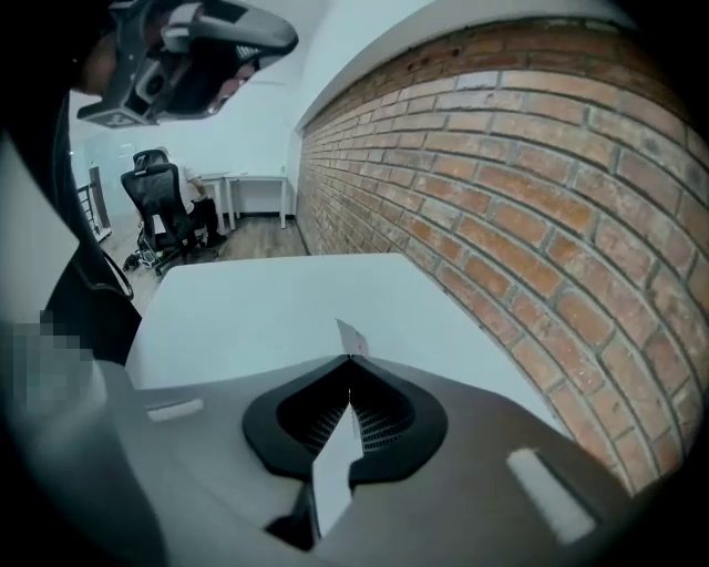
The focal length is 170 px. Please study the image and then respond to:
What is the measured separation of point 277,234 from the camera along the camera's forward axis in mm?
2095

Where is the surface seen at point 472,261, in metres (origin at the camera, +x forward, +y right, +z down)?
(0.304, 0.245, -0.035)

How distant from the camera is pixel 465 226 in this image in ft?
1.01

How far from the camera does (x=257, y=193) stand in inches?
85.99

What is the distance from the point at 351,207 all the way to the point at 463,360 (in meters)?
0.74

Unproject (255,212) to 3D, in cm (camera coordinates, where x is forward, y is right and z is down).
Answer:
(236.4, -159.3, -107.6)

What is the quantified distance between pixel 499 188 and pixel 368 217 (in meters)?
0.47

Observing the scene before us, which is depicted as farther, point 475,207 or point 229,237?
point 229,237

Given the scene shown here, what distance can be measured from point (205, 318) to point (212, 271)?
0.12m

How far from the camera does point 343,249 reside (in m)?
0.89

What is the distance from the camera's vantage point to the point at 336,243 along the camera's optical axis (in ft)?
3.21

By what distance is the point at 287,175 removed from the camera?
2118 millimetres

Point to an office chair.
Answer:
(163, 209)

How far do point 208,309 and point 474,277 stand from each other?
484 millimetres

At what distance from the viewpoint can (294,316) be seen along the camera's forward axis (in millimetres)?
238

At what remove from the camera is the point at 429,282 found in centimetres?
39.0

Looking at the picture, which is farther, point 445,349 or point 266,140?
point 266,140

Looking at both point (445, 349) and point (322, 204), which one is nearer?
point (445, 349)
